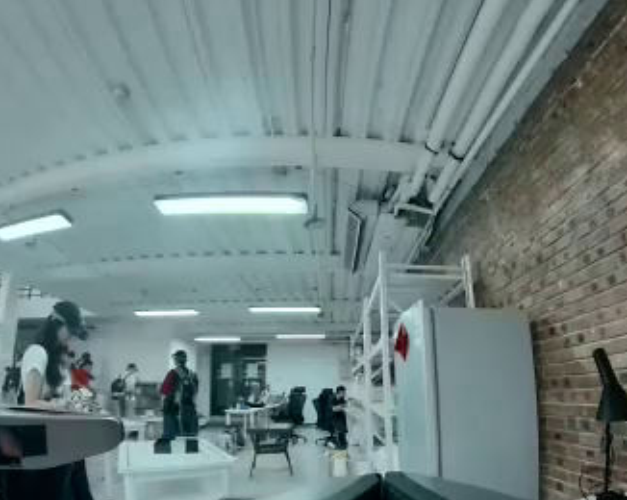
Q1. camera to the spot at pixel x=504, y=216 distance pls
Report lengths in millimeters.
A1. 1447 mm.

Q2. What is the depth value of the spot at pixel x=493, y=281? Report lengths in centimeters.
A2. 150.6 cm.

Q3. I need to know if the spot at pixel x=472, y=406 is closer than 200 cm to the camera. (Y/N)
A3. Y.

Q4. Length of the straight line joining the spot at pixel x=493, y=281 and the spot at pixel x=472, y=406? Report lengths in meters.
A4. 0.881 m.

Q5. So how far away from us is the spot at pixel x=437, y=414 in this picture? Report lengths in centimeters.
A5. 89.5 cm.

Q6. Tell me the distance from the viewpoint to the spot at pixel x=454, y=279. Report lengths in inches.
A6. 68.8 in.

